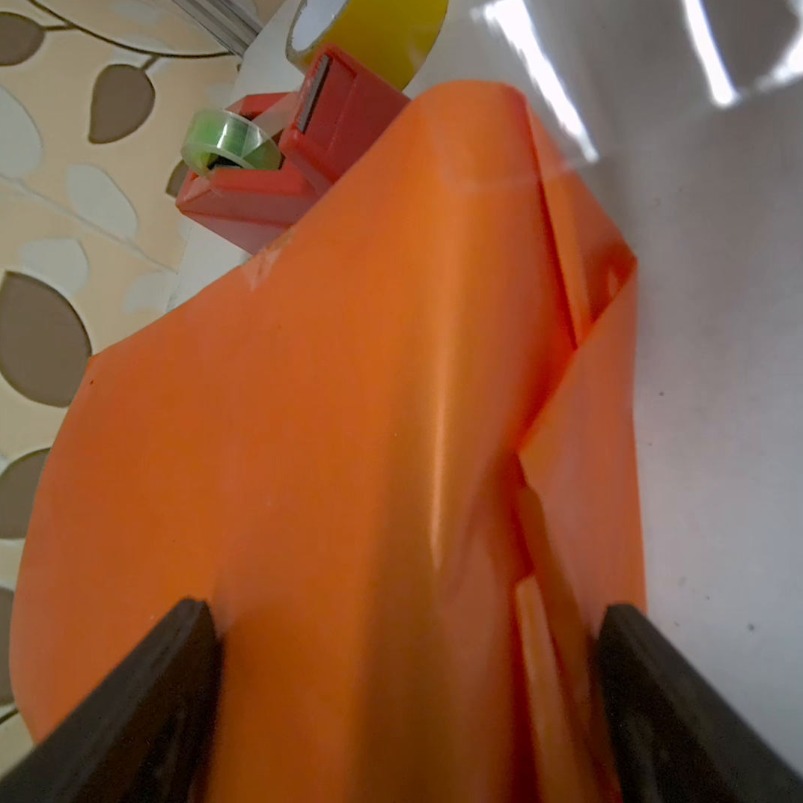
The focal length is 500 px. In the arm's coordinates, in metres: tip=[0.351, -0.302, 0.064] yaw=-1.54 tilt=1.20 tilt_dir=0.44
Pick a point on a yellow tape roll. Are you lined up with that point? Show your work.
Yellow tape roll: at (378, 7)
Going straight down, the gripper lands at: (408, 643)
Error right in the picture ~ -0.025 m
Error up in the picture ~ 0.269 m
Picture right, in the arm's axes = (cos(yaw), sin(yaw)) = (cos(-1.54), sin(-1.54)) = (0.031, -1.000)
Picture up, in the arm's axes = (-sin(yaw), cos(yaw)) = (1.000, 0.031)
Move = error right * picture right + error up * picture up = -0.025 * (0.031, -1.000) + 0.269 * (1.000, 0.031) = (0.268, 0.033) m
Goal = tip + move = (0.351, -0.302) + (0.268, 0.033) = (0.619, -0.269) m
Distance to move = sqrt(0.268**2 + 0.033**2) = 0.270 m
Lined up (within 0.02 m)? 0.270 >= 0.02, so no
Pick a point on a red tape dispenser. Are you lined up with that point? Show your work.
Red tape dispenser: at (288, 153)
Going straight down, the gripper lands at: (408, 643)
Error right in the picture ~ -0.048 m
Error up in the picture ~ 0.162 m
Picture right, in the arm's axes = (cos(yaw), sin(yaw)) = (cos(-1.54), sin(-1.54)) = (0.031, -1.000)
Picture up, in the arm's axes = (-sin(yaw), cos(yaw)) = (1.000, 0.031)
Move = error right * picture right + error up * picture up = -0.048 * (0.031, -1.000) + 0.162 * (1.000, 0.031) = (0.161, 0.053) m
Goal = tip + move = (0.351, -0.302) + (0.161, 0.053) = (0.512, -0.249) m
Distance to move = sqrt(0.161**2 + 0.053**2) = 0.169 m
Lined up (within 0.02 m)? 0.169 >= 0.02, so no
